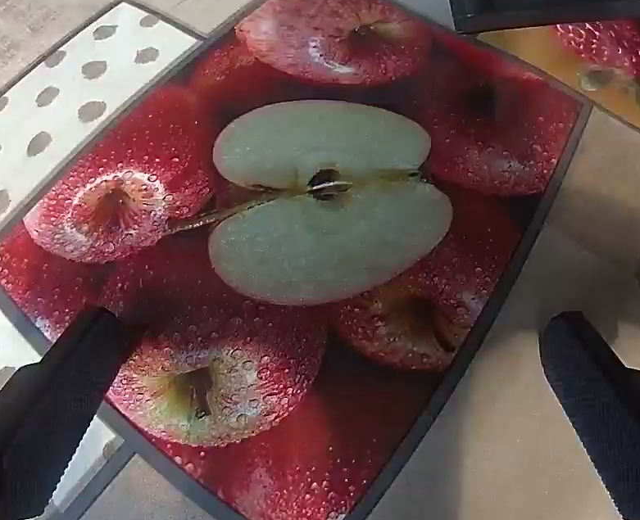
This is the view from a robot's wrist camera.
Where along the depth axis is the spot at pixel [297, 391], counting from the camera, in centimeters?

11.1

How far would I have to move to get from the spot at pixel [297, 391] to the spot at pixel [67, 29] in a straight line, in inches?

6.2

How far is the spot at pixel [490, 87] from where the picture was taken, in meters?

0.147

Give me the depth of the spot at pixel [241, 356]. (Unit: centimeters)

11.4

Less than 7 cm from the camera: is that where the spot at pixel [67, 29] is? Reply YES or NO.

NO

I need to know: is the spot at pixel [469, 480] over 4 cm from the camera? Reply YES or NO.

YES

